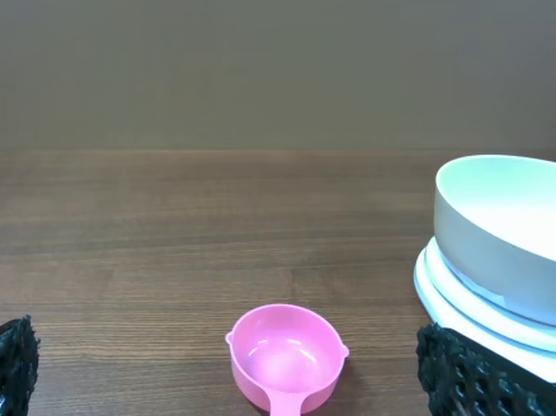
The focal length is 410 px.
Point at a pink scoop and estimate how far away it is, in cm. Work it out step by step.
Location: (286, 363)
Edge pixels: (248, 312), (323, 403)
Span in the image = sqrt((323 - 248)**2 + (403 - 312)**2) = 118 px
Real span ~ 7.4 cm
Distance from the camera = focal length * real span / span in the image = 410 * 7.4 / 118 = 25.7 cm
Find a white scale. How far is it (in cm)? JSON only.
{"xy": [516, 325], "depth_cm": 27.7}
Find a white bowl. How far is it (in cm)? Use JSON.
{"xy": [536, 235], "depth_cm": 35.9}
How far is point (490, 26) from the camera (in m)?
0.556
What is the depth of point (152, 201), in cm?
47.4
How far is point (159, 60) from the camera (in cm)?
55.0
